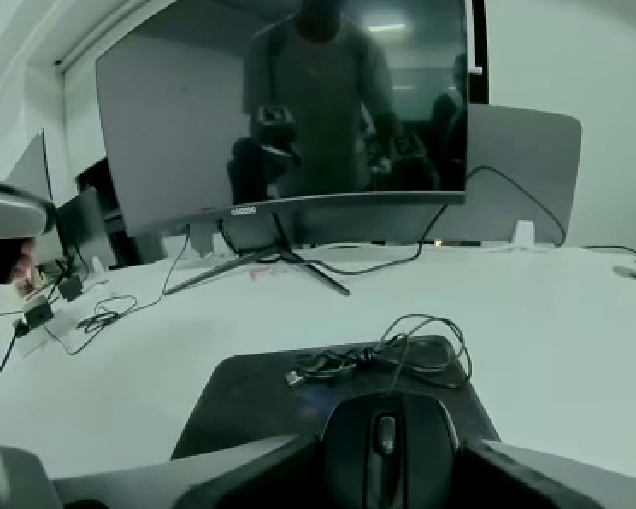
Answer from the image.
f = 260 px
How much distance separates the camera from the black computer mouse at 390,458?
7.8 cm
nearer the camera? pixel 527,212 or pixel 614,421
pixel 614,421
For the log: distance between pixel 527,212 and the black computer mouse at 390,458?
48.0 cm
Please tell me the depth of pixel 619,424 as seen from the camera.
7.1 cm
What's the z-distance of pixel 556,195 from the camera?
34.4 cm
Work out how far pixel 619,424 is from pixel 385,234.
44.1 cm
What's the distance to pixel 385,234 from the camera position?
48.2 cm
